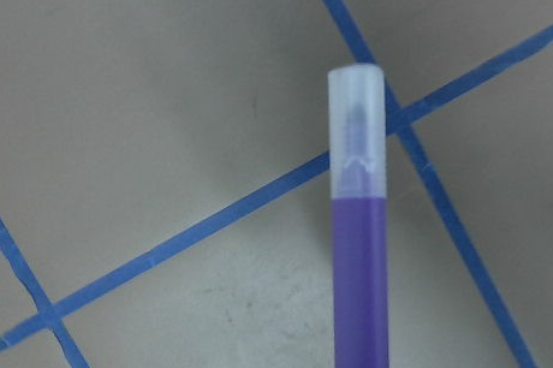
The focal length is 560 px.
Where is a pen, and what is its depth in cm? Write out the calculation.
Pixel: (357, 111)
Opposite edges: (334, 287), (387, 285)
Size in pixels = √((387 - 334)² + (287 - 285)²) = 53 px
Physical size ≈ 1.5 cm
Depth = focal length × physical size / size in pixels = 560 × 1.5 / 53 = 15.8 cm
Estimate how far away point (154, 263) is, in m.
0.35
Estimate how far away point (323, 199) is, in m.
0.34
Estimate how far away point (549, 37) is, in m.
0.34
